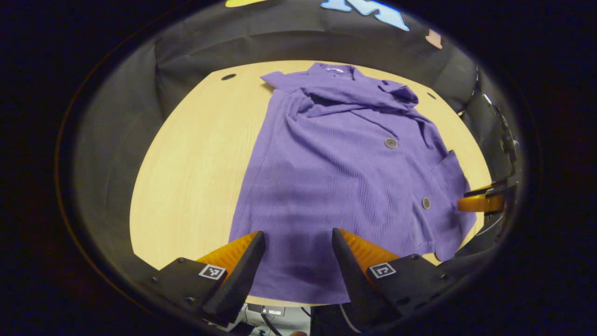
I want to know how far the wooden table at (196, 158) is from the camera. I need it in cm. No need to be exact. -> It's about 22cm away.
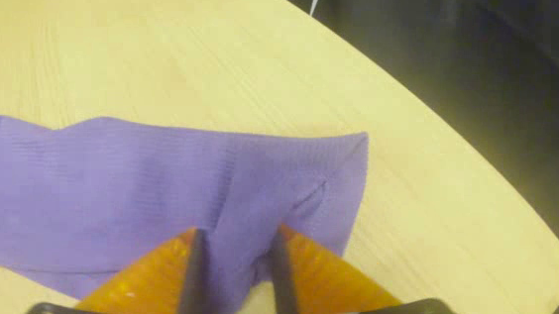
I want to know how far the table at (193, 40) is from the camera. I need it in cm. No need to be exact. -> It's about 20cm away.
